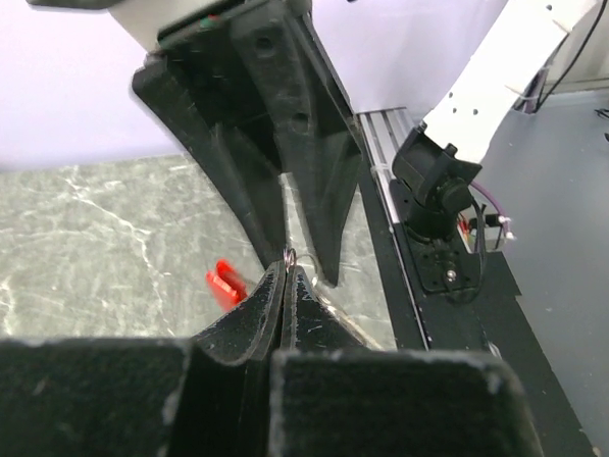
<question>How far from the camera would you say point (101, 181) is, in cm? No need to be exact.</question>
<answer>67 cm.</answer>
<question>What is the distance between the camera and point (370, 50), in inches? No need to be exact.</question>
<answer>26 in.</answer>
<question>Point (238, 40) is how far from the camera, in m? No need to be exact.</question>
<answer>0.15 m.</answer>
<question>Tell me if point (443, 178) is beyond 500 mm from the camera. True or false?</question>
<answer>False.</answer>
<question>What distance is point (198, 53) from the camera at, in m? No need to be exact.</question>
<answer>0.16 m.</answer>
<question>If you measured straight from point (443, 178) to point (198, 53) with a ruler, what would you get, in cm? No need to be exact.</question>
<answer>33 cm.</answer>
